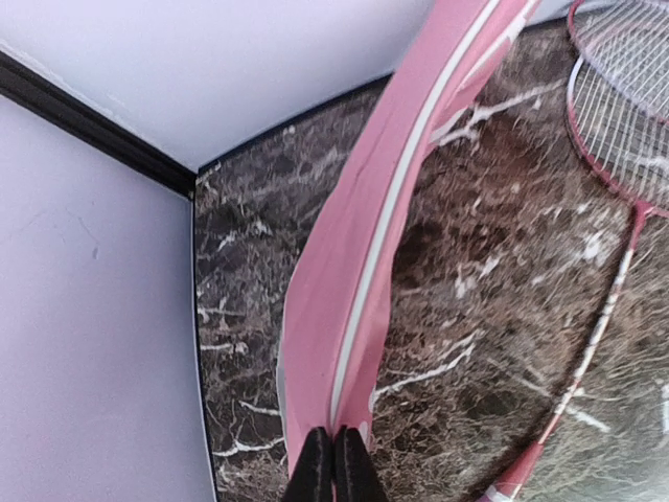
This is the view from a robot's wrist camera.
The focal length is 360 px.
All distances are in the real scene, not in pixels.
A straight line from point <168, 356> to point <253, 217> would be 19.4 cm long.
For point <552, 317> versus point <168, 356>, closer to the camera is point <552, 317>.
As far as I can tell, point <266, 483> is 29.4 cm from the camera.
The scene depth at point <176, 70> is 33.9 cm.
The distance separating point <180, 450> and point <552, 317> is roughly 39.3 cm.
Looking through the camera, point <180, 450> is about 34.0 cm away.
